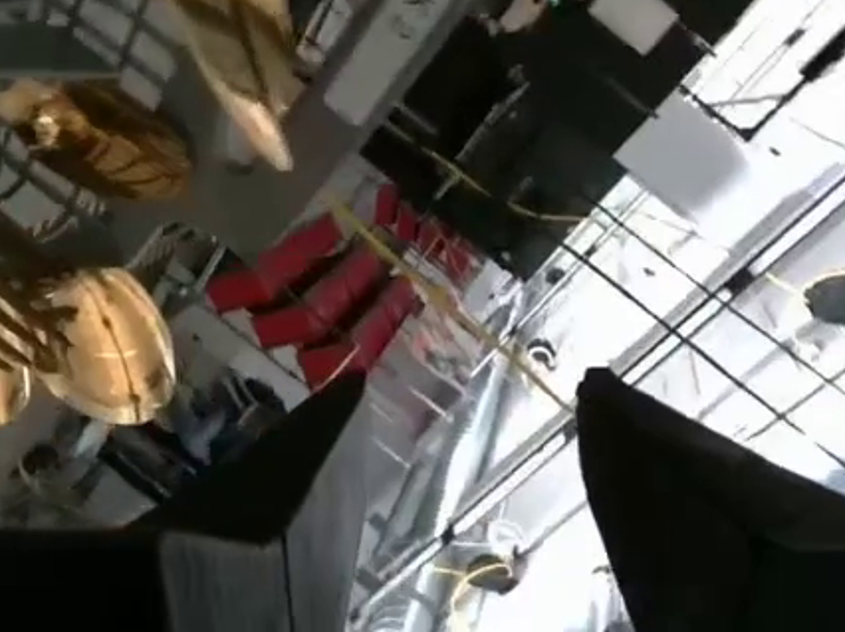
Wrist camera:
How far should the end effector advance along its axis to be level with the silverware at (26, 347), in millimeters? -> 51 millimeters
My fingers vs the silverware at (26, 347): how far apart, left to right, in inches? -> left by 4.2 inches
